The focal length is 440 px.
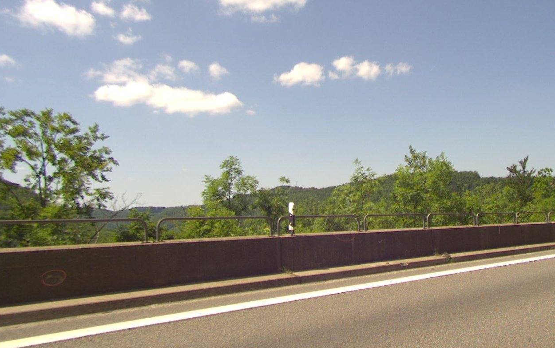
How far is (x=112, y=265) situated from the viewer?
23.2 feet

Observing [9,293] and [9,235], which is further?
[9,235]

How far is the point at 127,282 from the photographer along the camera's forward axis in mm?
7170

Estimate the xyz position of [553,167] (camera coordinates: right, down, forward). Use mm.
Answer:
(27742, -662, 41750)

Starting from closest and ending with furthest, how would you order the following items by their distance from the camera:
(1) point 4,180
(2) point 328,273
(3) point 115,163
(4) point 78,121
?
1. (2) point 328,273
2. (1) point 4,180
3. (4) point 78,121
4. (3) point 115,163

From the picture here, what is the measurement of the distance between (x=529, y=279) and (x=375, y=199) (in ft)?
39.6

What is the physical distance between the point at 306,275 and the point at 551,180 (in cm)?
4268

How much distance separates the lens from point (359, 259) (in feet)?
33.0

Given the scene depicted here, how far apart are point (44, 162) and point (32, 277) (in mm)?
9322

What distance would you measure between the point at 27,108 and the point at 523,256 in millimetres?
16048

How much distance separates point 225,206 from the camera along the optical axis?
1738cm

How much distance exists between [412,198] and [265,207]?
7.02 metres

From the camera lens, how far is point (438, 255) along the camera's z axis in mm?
10984

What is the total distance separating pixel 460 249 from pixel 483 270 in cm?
280

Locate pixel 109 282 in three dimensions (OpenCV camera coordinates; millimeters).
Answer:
(-2575, 1618, 7023)

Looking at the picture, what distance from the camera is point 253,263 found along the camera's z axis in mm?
8476

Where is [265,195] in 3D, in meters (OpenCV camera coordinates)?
(-0.50, 0.93, 20.23)

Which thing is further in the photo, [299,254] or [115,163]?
[115,163]

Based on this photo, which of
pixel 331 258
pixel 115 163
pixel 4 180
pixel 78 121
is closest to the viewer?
pixel 331 258

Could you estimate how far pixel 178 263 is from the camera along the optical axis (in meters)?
7.66

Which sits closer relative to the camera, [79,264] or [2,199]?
[79,264]

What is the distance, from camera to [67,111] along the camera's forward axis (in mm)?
15082

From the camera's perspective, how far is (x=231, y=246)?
828cm
